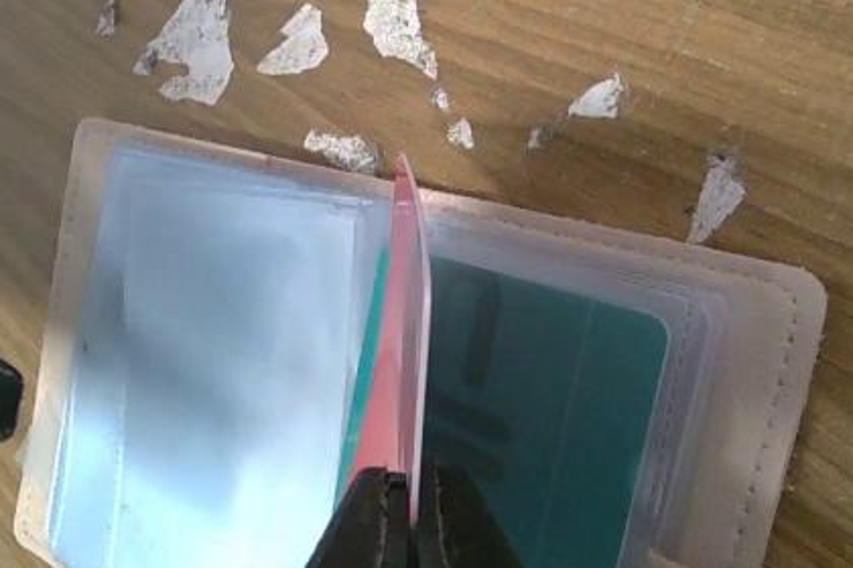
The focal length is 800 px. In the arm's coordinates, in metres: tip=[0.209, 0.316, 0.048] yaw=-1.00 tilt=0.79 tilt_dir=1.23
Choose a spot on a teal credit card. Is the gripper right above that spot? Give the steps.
Teal credit card: pixel (543, 374)
Where the gripper would land: (528, 475)
Error right in the picture: about 0.004 m
Error up in the picture: about 0.015 m
Picture right, in the arm's axes = (cos(yaw), sin(yaw)) = (cos(-1.00), sin(-1.00)) = (0.540, -0.841)
Picture up, in the arm's axes = (-sin(yaw), cos(yaw)) = (0.841, 0.540)
Move = error right * picture right + error up * picture up = 0.004 * (0.540, -0.841) + 0.015 * (0.841, 0.540) = (0.015, 0.005) m
New position = tip + move = (0.209, 0.316) + (0.015, 0.005) = (0.224, 0.321) m
Distance to move = sqrt(0.015^2 + 0.005^2) = 0.016 m
Lined up (within 0.02 m)? 0.016 < 0.02, so yes
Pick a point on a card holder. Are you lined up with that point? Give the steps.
Card holder: pixel (738, 317)
Where the gripper would land: (528, 475)
Error right in the picture: about 0.032 m
Error up in the picture: about 0.024 m
Picture right, in the arm's axes = (cos(yaw), sin(yaw)) = (cos(-1.00), sin(-1.00)) = (0.540, -0.841)
Picture up, in the arm's axes = (-sin(yaw), cos(yaw)) = (0.841, 0.540)
Move = error right * picture right + error up * picture up = 0.032 * (0.540, -0.841) + 0.024 * (0.841, 0.540) = (0.037, -0.014) m
New position = tip + move = (0.209, 0.316) + (0.037, -0.014) = (0.246, 0.302) m
Distance to move = sqrt(0.037^2 + (-0.014)^2) = 0.040 m
Lined up (within 0.02 m)? 0.040 >= 0.02, so no
